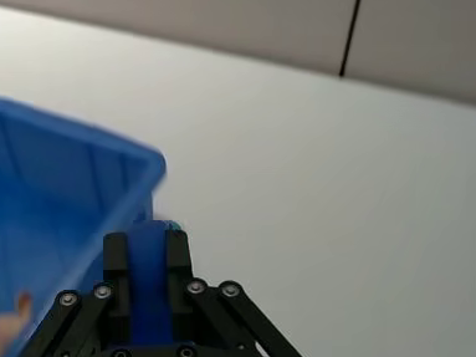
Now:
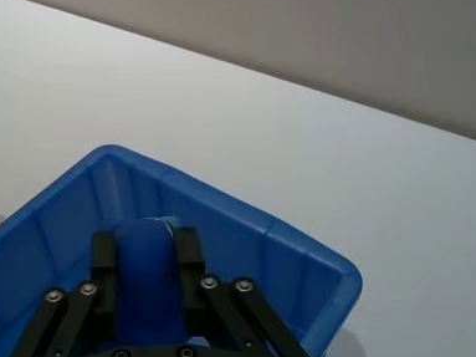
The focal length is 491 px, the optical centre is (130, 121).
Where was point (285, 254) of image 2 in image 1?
[108, 155]
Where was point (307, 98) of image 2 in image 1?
[149, 47]
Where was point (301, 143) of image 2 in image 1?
[143, 83]
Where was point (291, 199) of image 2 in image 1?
[133, 129]
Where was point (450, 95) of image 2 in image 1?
[260, 30]
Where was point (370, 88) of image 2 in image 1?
[201, 33]
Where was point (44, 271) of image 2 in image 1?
out of view
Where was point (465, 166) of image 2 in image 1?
[274, 86]
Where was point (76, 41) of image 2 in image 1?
out of view
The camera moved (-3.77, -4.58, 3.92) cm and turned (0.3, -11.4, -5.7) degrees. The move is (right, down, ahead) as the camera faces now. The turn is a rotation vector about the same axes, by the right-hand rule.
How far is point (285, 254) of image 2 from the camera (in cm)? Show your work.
Match in image 1: (108, 155)
Lens distortion: small
Corrected for the turn = (108, 155) rotated by (-0.3, 11.4, 5.7) degrees = (203, 160)
Parallax in y = 160 − 254 = -94 px
Pixels from centre = 160 − 121 = 39 px
Depth = (focal length × move down − pixels from centre × move ahead) / parallax = (491 × (-4.58) − 39 × 3.92) / (-94) = (-2248.78 − 152.88) / (-94) = -2401.66 / (-94) = 25.5 cm
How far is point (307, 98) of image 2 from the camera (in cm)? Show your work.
Match in image 1: (149, 47)
Lens distortion: small
Corrected for the turn = (149, 47) rotated by (-0.3, 11.4, 5.7) degrees = (256, 55)
Parallax in x = 256 − 307 = -51 px
Pixels from centre = 256 − 130 = 126 px
Depth = (focal length × move right − pixels from centre × move ahead) / parallax = (491 × (-3.77) − 126 × 3.92) / (-51) = (-1851.07 − 493.92) / (-51) = -2344.99 / (-51) = 46.0 cm
